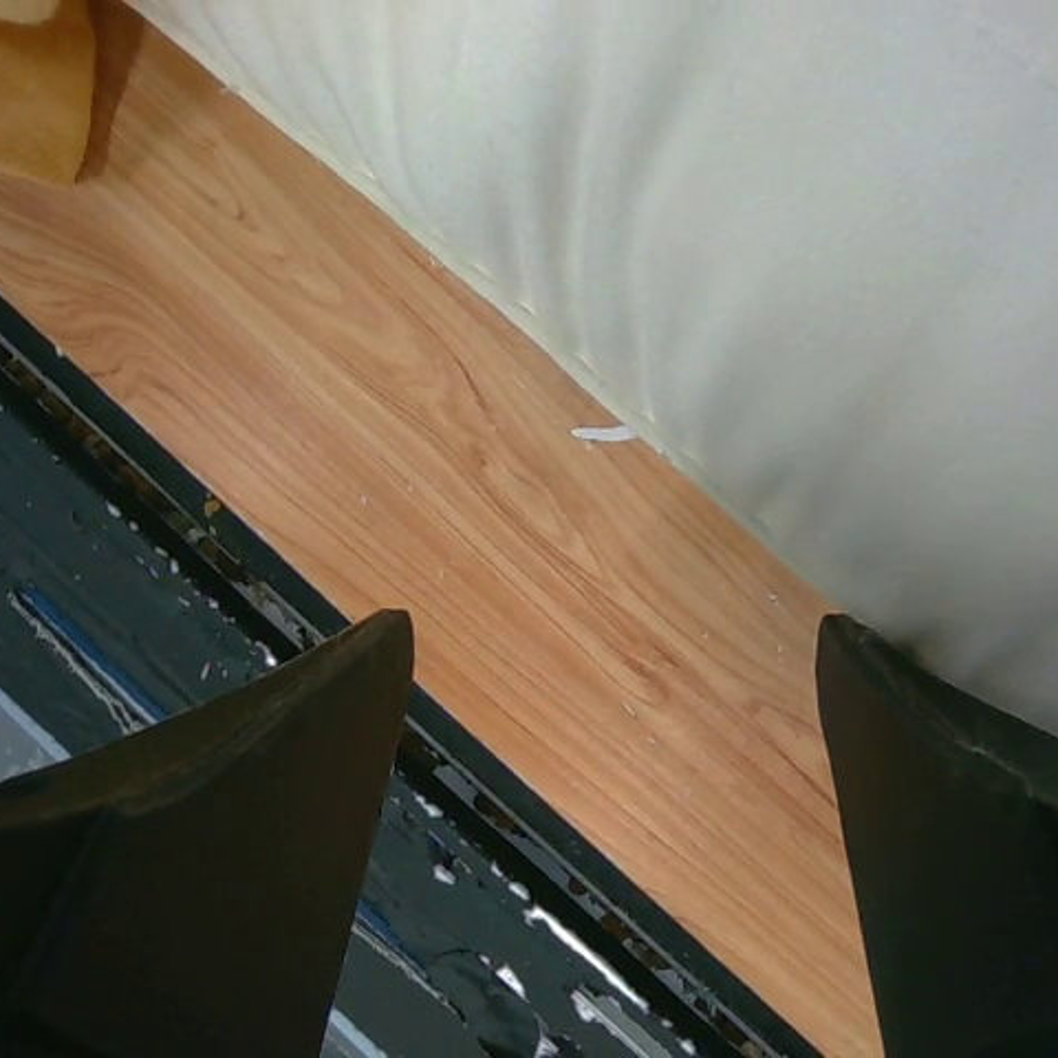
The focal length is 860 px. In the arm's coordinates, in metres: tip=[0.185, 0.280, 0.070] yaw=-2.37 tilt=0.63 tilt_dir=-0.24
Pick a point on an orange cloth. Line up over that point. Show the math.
Orange cloth: at (20, 76)
Where the gripper would land: (710, 528)
Gap right in the picture ≈ -0.172 m
Gap up in the picture ≈ 0.102 m
Picture right, in the arm's axes = (cos(yaw), sin(yaw)) = (cos(-2.37), sin(-2.37)) = (-0.717, -0.697)
Picture up, in the arm's axes = (-sin(yaw), cos(yaw)) = (0.697, -0.717)
Move = gap right × picture right + gap up × picture up = -0.172 × (-0.717, -0.697) + 0.102 × (0.697, -0.717) = (0.194, 0.047) m
New position = tip + move = (0.185, 0.280) + (0.194, 0.047) = (0.379, 0.327) m
Length of the move = √(0.194² + 0.047²) = 0.200 m
Lined up already (within 0.02 m)? 0.200 ≥ 0.02, so no
